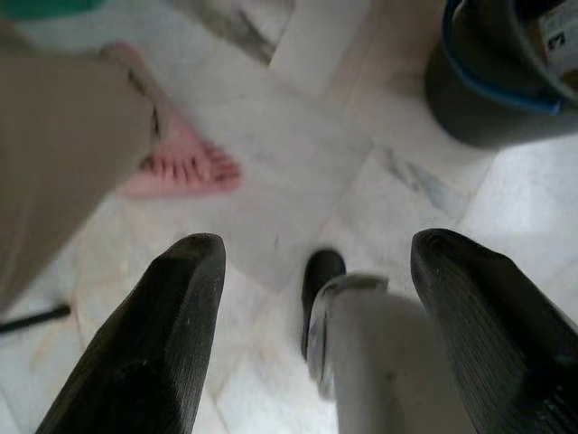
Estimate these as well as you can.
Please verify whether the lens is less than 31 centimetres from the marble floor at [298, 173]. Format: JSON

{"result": false}

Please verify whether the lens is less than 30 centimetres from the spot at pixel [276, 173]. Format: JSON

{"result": false}

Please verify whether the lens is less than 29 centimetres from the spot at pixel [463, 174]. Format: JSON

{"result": false}

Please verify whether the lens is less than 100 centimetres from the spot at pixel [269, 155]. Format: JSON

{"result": true}

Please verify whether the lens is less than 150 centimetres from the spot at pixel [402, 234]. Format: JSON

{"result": true}

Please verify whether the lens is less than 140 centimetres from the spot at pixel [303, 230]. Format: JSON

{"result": true}

